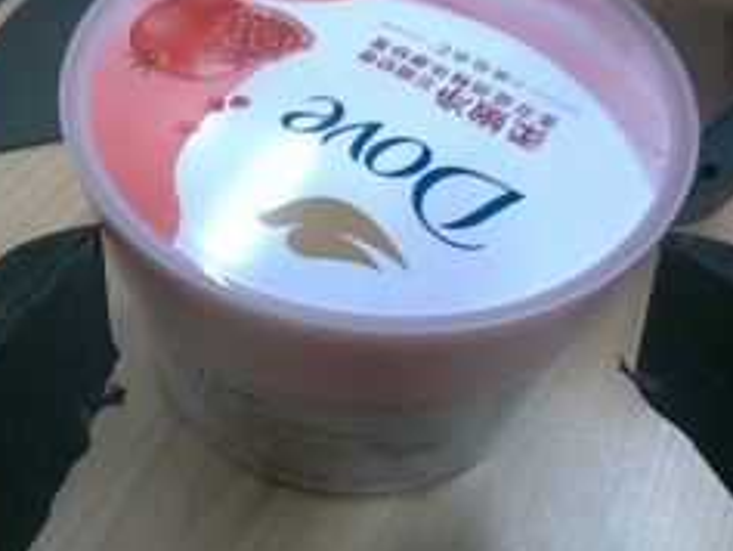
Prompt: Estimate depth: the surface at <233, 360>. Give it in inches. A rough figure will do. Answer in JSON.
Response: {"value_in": 3}

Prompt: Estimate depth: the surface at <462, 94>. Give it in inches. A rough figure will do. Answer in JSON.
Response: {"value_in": 4}

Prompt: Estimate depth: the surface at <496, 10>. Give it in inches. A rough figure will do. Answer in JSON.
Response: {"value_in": 4}

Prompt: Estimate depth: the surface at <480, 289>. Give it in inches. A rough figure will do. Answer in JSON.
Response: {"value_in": 3}

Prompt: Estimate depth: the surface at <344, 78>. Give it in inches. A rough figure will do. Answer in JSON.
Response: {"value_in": 3}

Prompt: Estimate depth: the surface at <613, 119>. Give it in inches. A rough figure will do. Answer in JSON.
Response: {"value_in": 4}

